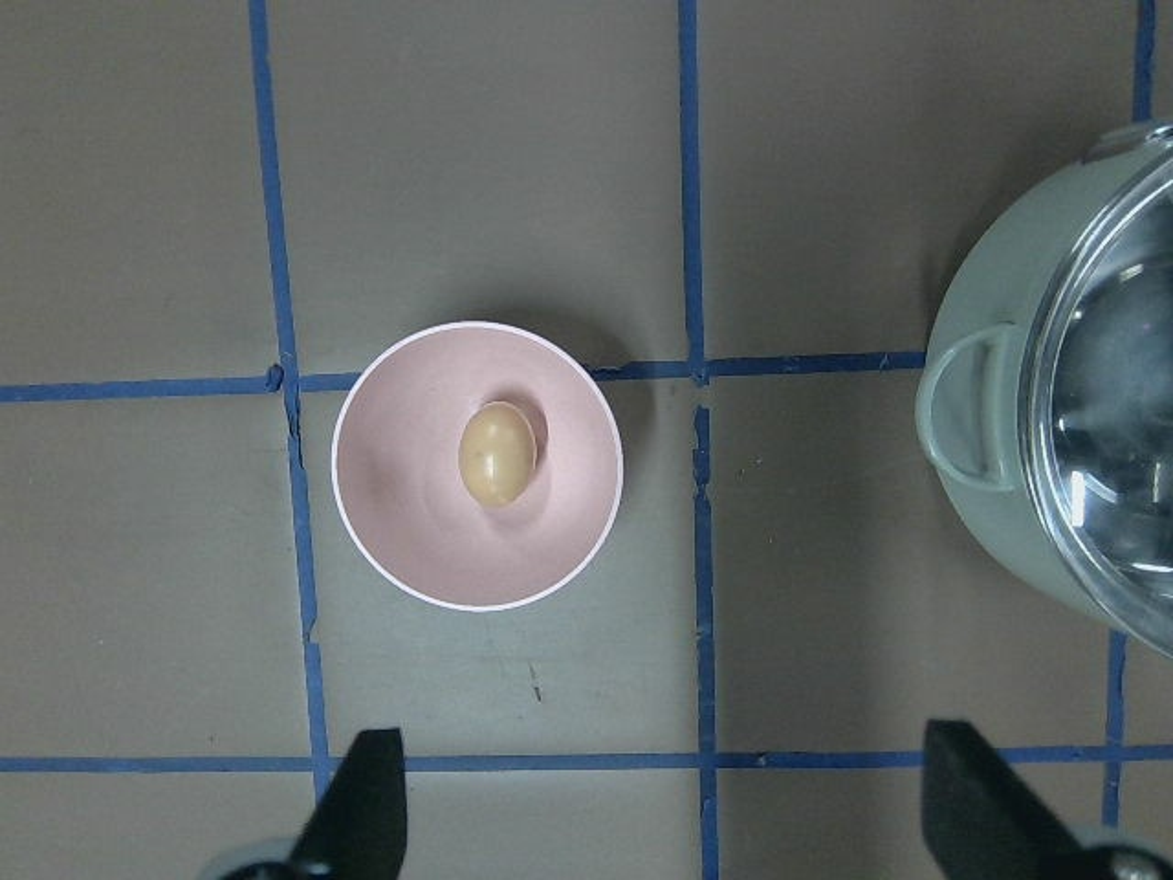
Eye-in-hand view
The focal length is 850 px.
Would the pink bowl go between two walls 6 centimetres apart?
(A) Yes
(B) No
B
distance camera the pink bowl
(A) 47.5 centimetres
(B) 220.8 centimetres
(C) 476.2 centimetres
(D) 102.4 centimetres
A
